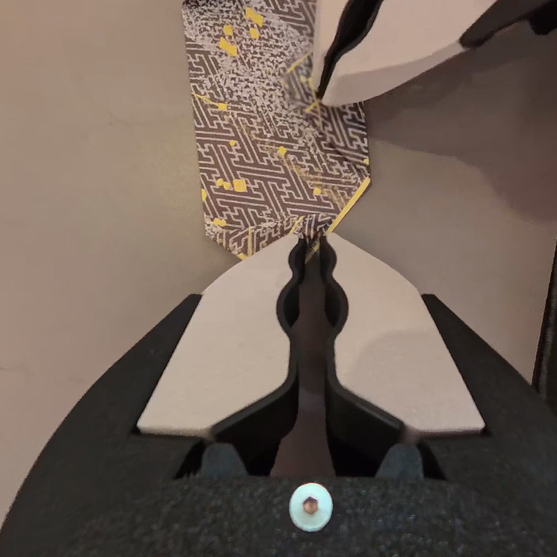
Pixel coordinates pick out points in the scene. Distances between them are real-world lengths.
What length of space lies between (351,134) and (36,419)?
0.580 feet

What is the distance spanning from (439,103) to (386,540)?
0.15 metres

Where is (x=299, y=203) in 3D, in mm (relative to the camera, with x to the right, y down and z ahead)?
(10, -32, 146)

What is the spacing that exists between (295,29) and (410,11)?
6.7 cm

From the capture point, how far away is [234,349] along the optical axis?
8.1 centimetres

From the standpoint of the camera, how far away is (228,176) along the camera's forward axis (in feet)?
0.49

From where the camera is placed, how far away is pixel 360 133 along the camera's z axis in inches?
5.61

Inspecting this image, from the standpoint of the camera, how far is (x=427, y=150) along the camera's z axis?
139mm

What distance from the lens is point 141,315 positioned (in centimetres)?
15.4

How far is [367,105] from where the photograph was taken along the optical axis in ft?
0.47

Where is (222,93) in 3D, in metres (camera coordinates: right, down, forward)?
(-0.023, -0.079, 0.149)

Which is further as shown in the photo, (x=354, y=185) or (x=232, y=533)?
(x=354, y=185)

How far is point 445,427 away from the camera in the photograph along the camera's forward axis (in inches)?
2.40

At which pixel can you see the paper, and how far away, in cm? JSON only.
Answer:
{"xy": [260, 118], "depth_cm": 14.7}

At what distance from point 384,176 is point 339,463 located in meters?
0.12

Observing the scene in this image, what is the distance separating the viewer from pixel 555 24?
0.326 ft
